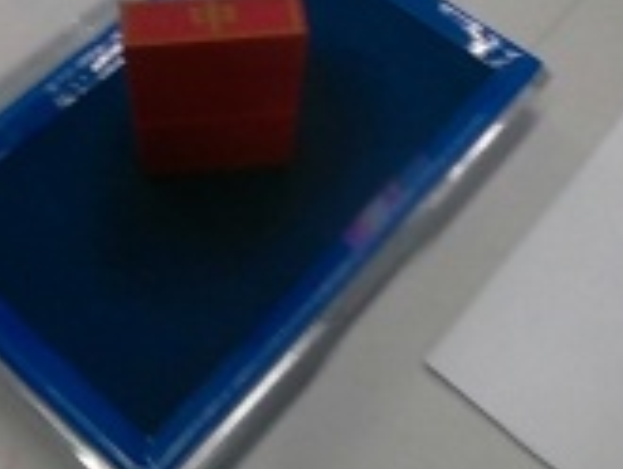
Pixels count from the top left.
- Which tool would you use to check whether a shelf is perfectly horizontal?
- A spirit level
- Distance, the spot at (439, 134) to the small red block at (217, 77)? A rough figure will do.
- ~0.06 m
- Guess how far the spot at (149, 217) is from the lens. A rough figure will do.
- ~0.17 m
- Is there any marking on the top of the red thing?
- Yes, there is a blurry gold-coloured design on its top.
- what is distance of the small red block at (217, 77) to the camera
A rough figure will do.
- ~0.15 m
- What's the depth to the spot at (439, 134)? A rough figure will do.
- ~0.19 m
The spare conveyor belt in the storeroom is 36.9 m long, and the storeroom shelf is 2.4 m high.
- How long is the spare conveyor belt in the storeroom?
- 36.9 m
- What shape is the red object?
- A rectangular box shape
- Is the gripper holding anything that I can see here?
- No, nothing visible
